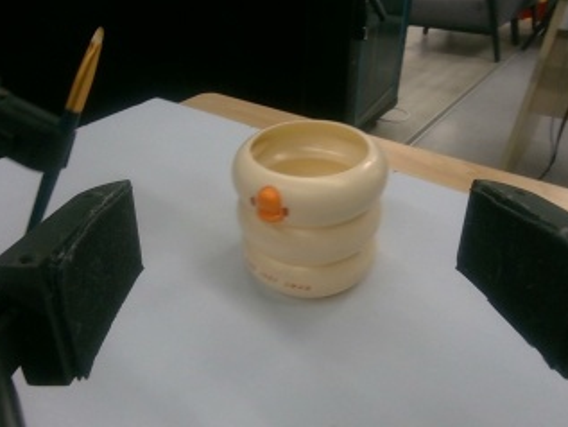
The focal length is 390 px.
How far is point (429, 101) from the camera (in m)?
2.291
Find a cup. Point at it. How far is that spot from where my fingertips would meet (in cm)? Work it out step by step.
Where the fingertips would meet: at (302, 234), depth ~ 11.2 cm
Cup: at (310, 164), depth ~ 29.5 cm
Forward = object depth - fingertip depth = 29.5 - 11.2 = 18.3 cm
Right of the fingertips ~ 2.1 cm
Down from the fingertips ~ -4.2 cm
Total distance = sqrt(forward**2 + right**2 + down**2) = sqrt(18.3**2 + 2.1**2 + (-4.2)**2) = 18.9 cm
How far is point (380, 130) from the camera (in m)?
2.018
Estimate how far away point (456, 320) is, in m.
0.260
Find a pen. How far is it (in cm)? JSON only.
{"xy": [86, 72], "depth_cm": 18.4}
